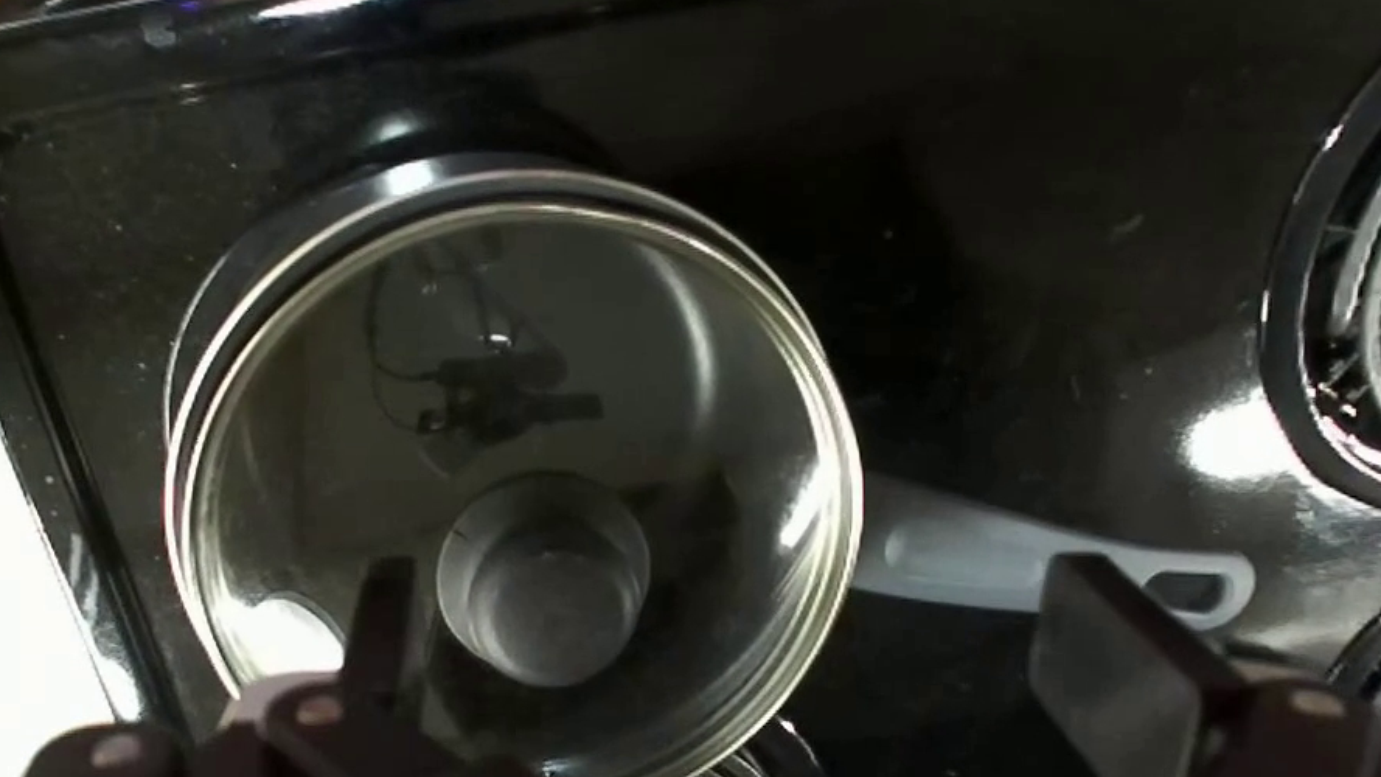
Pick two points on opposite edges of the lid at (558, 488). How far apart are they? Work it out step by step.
Actual size: about 18.8 cm
Endpoints: (223, 379), (846, 583)
Size in pixels = sqrt((846 - 223)^2 + (583 - 379)^2) = 656 px
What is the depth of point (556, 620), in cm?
27.9
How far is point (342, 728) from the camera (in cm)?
11.3
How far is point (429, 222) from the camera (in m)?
0.287
